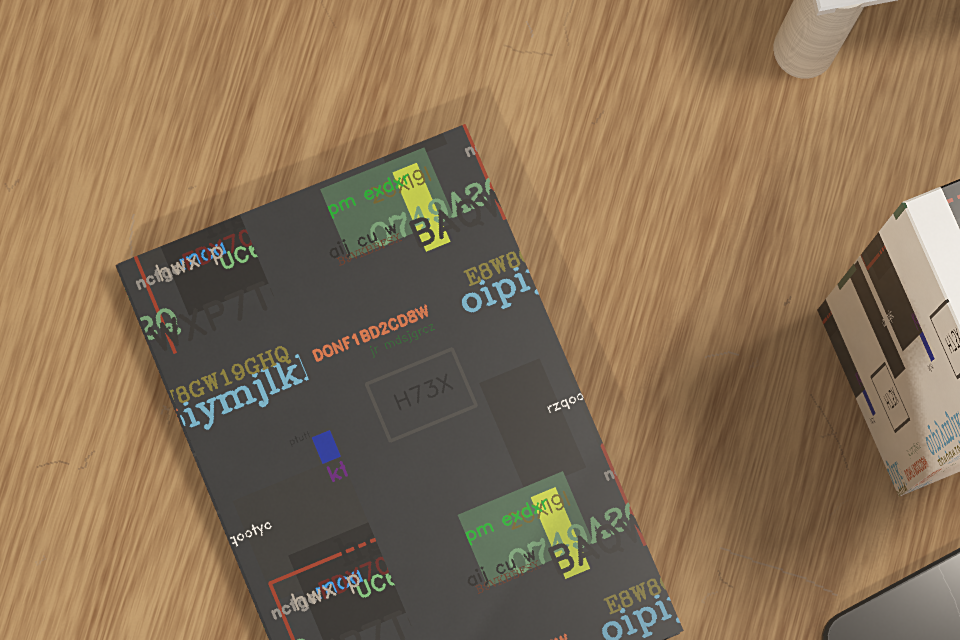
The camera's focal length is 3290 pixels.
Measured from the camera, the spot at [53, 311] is 1.27 metres away.
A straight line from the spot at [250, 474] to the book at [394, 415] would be 0.06 metres long.
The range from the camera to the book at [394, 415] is 1.25 metres.
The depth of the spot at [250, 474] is 1.24 metres.
